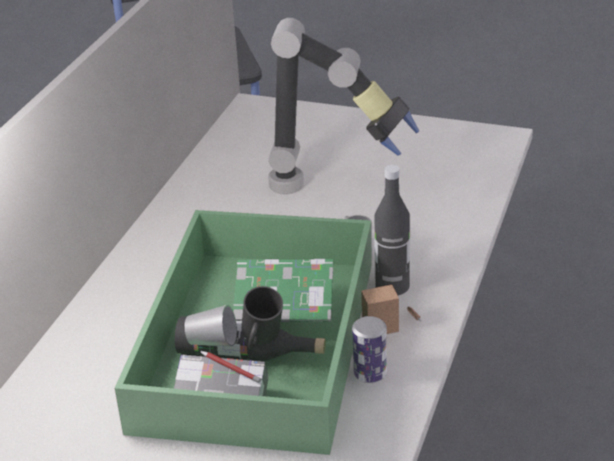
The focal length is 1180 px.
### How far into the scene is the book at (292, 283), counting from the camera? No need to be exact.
Around 243 cm

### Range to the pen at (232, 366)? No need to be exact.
Around 224 cm

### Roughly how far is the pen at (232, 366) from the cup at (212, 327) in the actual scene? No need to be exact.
Around 10 cm

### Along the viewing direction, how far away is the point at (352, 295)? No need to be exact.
Around 237 cm

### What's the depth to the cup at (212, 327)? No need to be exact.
Around 229 cm

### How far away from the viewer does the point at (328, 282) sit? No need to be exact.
Around 242 cm

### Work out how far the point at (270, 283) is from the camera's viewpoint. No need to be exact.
Around 244 cm

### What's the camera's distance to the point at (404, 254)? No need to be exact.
Around 251 cm

